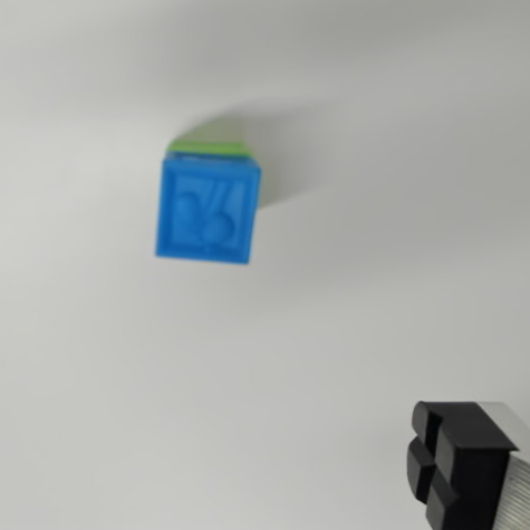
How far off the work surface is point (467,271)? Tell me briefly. Its height is 0.0 centimeters.
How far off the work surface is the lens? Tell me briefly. The camera is at 41.1 centimeters.
